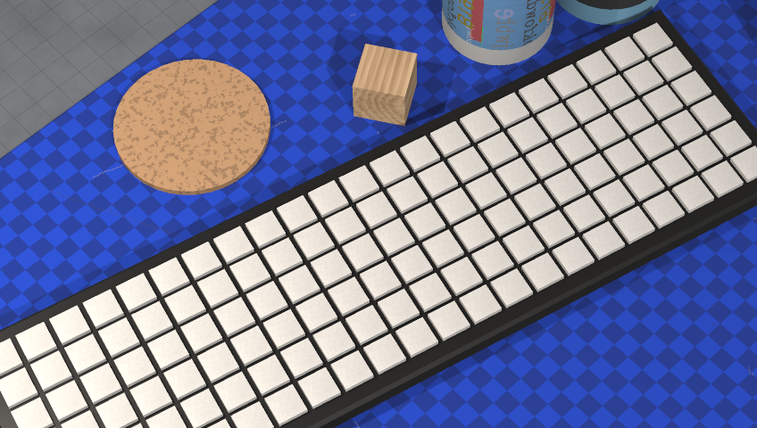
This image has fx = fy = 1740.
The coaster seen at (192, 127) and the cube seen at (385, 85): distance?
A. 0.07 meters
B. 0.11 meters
B.
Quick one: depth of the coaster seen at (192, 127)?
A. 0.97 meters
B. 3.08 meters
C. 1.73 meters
A.
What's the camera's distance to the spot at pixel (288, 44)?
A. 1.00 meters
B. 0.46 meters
A.
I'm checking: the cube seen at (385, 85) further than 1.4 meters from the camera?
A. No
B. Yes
A.
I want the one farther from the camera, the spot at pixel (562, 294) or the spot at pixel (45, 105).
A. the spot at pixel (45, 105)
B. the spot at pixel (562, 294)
A.
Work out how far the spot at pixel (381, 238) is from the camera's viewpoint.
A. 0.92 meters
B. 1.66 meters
A.
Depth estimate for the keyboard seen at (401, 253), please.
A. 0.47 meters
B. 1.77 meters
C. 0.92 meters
C.
